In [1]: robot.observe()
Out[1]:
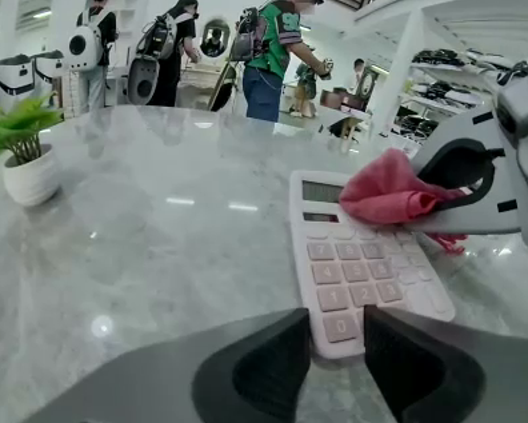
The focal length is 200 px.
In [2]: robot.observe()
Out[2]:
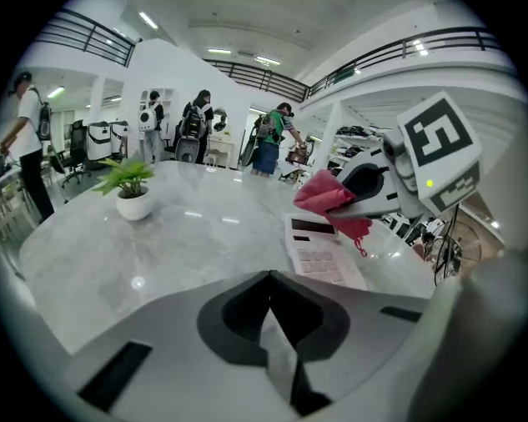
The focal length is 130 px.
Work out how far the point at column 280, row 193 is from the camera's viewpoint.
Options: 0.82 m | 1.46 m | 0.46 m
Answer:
0.46 m
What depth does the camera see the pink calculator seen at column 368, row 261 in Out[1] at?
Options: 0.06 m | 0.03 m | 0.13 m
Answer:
0.13 m
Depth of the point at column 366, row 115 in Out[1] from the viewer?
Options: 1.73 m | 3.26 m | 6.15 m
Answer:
1.73 m
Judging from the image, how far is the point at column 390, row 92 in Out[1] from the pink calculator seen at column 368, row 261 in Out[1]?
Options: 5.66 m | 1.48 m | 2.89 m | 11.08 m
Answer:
2.89 m
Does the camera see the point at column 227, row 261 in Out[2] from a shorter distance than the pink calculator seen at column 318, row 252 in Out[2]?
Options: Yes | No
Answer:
Yes
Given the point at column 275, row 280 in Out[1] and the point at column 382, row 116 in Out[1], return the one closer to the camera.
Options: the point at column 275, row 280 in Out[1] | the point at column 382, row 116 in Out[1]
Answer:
the point at column 275, row 280 in Out[1]
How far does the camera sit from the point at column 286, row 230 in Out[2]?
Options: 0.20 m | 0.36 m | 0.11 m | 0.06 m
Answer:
0.20 m
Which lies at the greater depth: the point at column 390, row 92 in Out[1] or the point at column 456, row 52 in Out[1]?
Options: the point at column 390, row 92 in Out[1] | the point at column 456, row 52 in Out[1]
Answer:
the point at column 390, row 92 in Out[1]
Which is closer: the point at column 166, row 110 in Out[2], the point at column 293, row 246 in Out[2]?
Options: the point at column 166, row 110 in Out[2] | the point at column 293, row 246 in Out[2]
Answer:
the point at column 293, row 246 in Out[2]
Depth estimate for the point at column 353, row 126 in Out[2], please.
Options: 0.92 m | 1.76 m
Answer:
1.76 m
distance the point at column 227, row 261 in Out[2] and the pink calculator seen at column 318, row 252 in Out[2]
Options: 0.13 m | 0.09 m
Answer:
0.13 m
